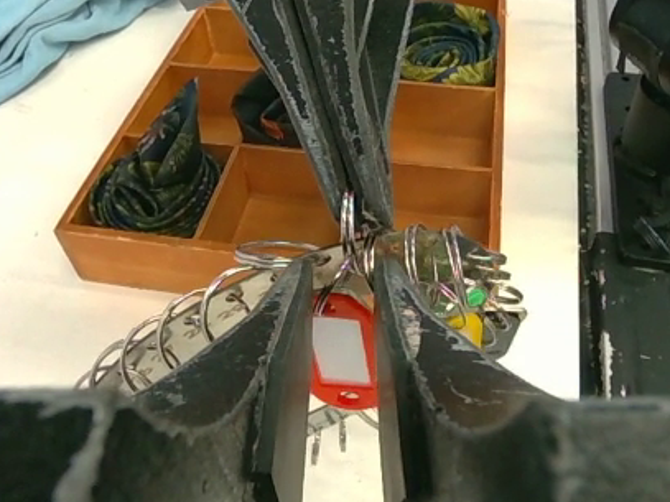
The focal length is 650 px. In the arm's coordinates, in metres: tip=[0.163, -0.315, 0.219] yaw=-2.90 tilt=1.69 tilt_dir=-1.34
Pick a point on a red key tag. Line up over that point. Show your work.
Red key tag: at (343, 330)
Where the gripper would land: (342, 284)
Gap right in the image ≈ -0.001 m
Gap up in the image ≈ -0.005 m
Image right, in the arm's axes = (cos(yaw), sin(yaw)) = (cos(-2.90), sin(-2.90)) = (-0.971, -0.239)
Image up, in the arm's axes = (-sin(yaw), cos(yaw)) = (0.239, -0.971)
Move = gap right × image right + gap up × image up = -0.001 × (-0.971, -0.239) + (-0.005) × (0.239, -0.971) = (0.000, 0.005) m
New position = tip + move = (0.163, -0.315) + (0.000, 0.005) = (0.163, -0.310) m
Distance to move = √(0.000² + 0.005²) = 0.005 m
Already lined up (within 0.02 m)? 0.005 < 0.02, so yes
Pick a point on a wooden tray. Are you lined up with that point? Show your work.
Wooden tray: at (445, 125)
Where the gripper would land: (342, 284)
Gap right in the image ≈ 0.061 m
Gap up in the image ≈ 0.282 m
Image right, in the arm's axes = (cos(yaw), sin(yaw)) = (cos(-2.90), sin(-2.90)) = (-0.971, -0.239)
Image up, in the arm's axes = (-sin(yaw), cos(yaw)) = (0.239, -0.971)
Move = gap right × image right + gap up × image up = 0.061 × (-0.971, -0.239) + 0.282 × (0.239, -0.971) = (0.008, -0.288) m
New position = tip + move = (0.163, -0.315) + (0.008, -0.288) = (0.171, -0.603) m
Distance to move = √(0.008² + (-0.288)²) = 0.288 m
Lined up (within 0.02 m)? 0.288 ≥ 0.02, so no
